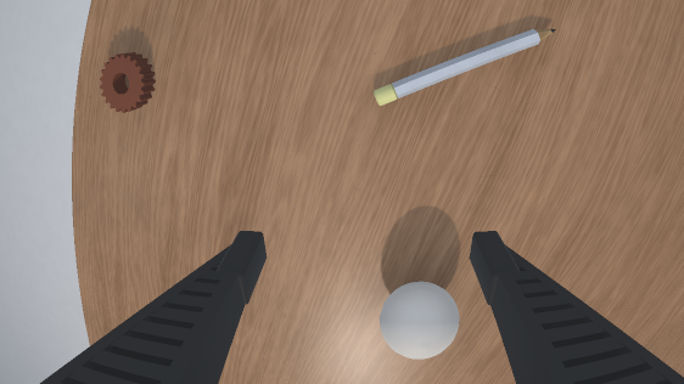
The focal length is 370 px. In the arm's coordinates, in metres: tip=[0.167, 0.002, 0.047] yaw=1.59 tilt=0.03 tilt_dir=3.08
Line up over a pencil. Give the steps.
Pencil: at (459, 65)
Where the gripper would land: (367, 133)
Error right in the image ≈ 0.054 m
Error up in the image ≈ 0.044 m
Image right, in the arm's axes = (cos(yaw), sin(yaw)) = (cos(1.59), sin(1.59)) = (-0.019, 1.000)
Image up, in the arm's axes = (-sin(yaw), cos(yaw)) = (-1.000, -0.019)
Move = error right · image right + error up · image up = 0.054 · (-0.019, 1.000) + 0.044 · (-1.000, -0.019) = (-0.045, 0.053) m
New position = tip + move = (0.167, 0.002) + (-0.045, 0.053) = (0.122, 0.055) m
Length of the move = √((-0.045)² + 0.053²) = 0.070 m
Already lined up (within 0.02 m)? 0.070 ≥ 0.02, so no
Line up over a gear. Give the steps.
Gear: at (118, 85)
Where the gripper would land: (367, 133)
Error right in the image ≈ -0.170 m
Error up in the image ≈ 0.040 m
Image right, in the arm's axes = (cos(yaw), sin(yaw)) = (cos(1.59), sin(1.59)) = (-0.019, 1.000)
Image up, in the arm's axes = (-sin(yaw), cos(yaw)) = (-1.000, -0.019)
Move = error right · image right + error up · image up = -0.170 · (-0.019, 1.000) + 0.040 · (-1.000, -0.019) = (-0.037, -0.171) m
New position = tip + move = (0.167, 0.002) + (-0.037, -0.171) = (0.130, -0.169) m
Length of the move = √((-0.037)² + (-0.171)²) = 0.175 m
Already lined up (within 0.02 m)? 0.175 ≥ 0.02, so no
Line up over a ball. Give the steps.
Ball: at (419, 320)
Where the gripper would land: (367, 133)
Error right in the image ≈ 0.034 m
Error up in the image ≈ -0.109 m
Image right, in the arm's axes = (cos(yaw), sin(yaw)) = (cos(1.59), sin(1.59)) = (-0.019, 1.000)
Image up, in the arm's axes = (-sin(yaw), cos(yaw)) = (-1.000, -0.019)
Move = error right · image right + error up · image up = 0.034 · (-0.019, 1.000) + (-0.109) · (-1.000, -0.019) = (0.108, 0.036) m
New position = tip + move = (0.167, 0.002) + (0.108, 0.036) = (0.275, 0.038) m
Length of the move = √(0.108² + 0.036²) = 0.114 m
Already lined up (within 0.02 m)? 0.114 ≥ 0.02, so no
